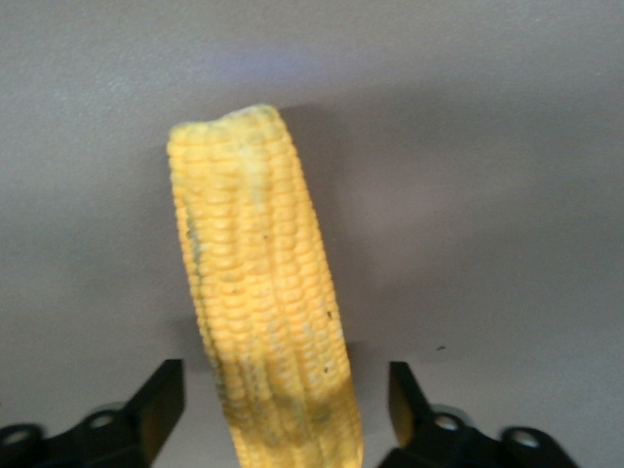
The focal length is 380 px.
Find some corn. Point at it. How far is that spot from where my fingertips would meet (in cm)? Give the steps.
Where the fingertips would meet: pixel (289, 372), depth ≈ 16.4 cm
Corn: pixel (260, 283), depth ≈ 12.4 cm
Ahead = object depth − fingertip depth = 12.4 − 16.4 = -4.0 cm
Right of the fingertips ≈ -0.7 cm
Down from the fingertips ≈ -4.4 cm
Total distance = √(ahead² + right² + down²) = √((-4.0)² + (-0.7)² + (-4.4)²) = 6.0 cm
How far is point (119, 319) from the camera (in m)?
0.169
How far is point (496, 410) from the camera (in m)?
0.189
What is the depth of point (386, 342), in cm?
17.5
